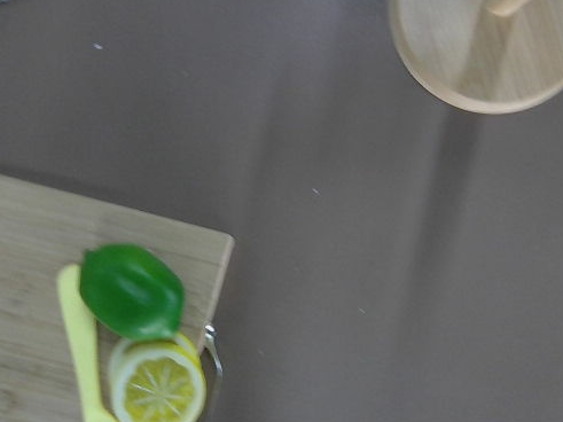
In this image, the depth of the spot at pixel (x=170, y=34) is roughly 37.0 centimetres.
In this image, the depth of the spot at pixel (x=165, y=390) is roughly 34.1 centimetres.
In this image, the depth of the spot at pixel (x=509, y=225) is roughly 37.2 centimetres.
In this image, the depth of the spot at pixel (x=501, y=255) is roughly 37.2 centimetres.
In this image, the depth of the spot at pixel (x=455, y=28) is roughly 35.8 centimetres.
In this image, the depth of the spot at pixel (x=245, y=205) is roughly 37.1 centimetres.
